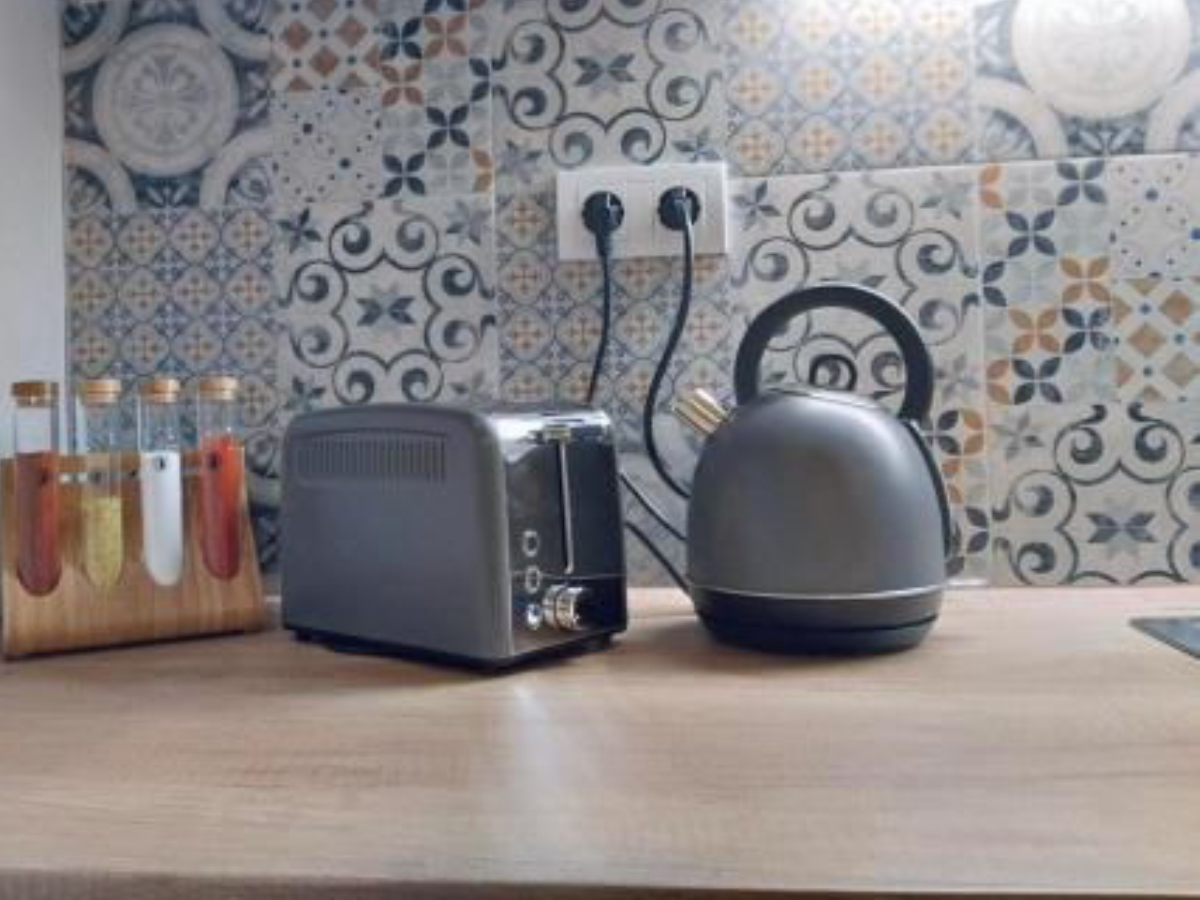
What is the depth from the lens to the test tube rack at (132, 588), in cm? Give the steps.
Edge pixels: (0, 555), (257, 555)
Real size parallel to the image plane ≈ 20.8 cm
Size in the image = 257 - 0 = 257 px
Focal length ≈ 1180 px
Depth = focal length · real size / size in the image = 1180 · 20.8 / 257 = 95.5 cm
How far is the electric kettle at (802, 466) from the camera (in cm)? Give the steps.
Edge pixels: (820, 283), (820, 654)
Real size parallel to the image plane ≈ 26.0 cm
Size in the image = 654 - 283 = 371 px
Depth = focal length · real size / size in the image = 1180 · 26.0 / 371 = 82.7 cm
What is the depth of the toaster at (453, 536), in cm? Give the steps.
Edge pixels: (279, 536), (624, 536)
Real size parallel to the image plane ≈ 24.9 cm
Size in the image = 624 - 279 = 345 px
Depth = focal length · real size / size in the image = 1180 · 24.9 / 345 = 85.2 cm
